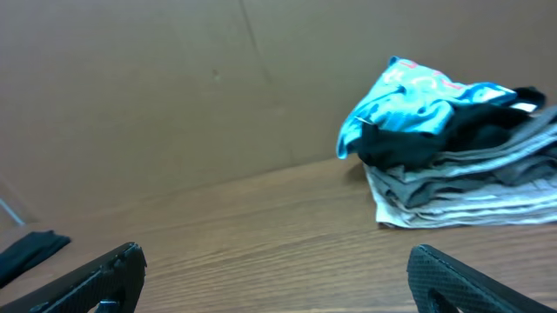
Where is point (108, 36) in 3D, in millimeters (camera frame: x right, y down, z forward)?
(-346, -245, 578)

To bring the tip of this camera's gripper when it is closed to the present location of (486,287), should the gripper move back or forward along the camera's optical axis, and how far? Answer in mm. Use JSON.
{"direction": "back", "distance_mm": 32}

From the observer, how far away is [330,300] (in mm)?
308

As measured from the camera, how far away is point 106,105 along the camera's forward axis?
64.7cm

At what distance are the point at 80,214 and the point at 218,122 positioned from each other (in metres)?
0.520

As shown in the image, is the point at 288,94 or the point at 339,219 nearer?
the point at 339,219

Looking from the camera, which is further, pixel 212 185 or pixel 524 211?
pixel 212 185

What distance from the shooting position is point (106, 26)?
569mm

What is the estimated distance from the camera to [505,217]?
0.330 metres

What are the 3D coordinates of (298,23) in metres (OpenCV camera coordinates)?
(0.044, -0.250, 0.535)

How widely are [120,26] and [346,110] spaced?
0.494m

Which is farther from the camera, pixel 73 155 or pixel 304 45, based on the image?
pixel 73 155

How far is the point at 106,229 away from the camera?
65.8cm

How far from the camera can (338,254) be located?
367 mm

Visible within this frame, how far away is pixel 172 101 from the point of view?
2.048ft

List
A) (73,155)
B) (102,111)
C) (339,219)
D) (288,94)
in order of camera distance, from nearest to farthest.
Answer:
(339,219), (288,94), (102,111), (73,155)

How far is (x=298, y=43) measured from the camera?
21.69 inches

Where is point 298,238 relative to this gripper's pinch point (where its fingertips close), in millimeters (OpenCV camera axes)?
(34, 89, 325)

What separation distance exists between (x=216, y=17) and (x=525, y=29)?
1.854 ft

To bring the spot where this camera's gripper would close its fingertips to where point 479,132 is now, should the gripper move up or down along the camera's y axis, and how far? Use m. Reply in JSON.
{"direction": "up", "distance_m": 0.062}

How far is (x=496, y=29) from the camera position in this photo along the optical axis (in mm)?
506

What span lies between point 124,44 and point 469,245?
683 mm

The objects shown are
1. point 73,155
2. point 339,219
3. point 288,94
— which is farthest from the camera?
point 73,155

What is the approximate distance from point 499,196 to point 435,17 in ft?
1.135

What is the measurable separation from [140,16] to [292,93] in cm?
33.8

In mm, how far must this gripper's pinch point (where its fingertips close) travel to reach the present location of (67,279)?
57

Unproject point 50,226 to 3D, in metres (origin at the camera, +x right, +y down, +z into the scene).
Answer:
(-0.635, 0.200, 0.785)
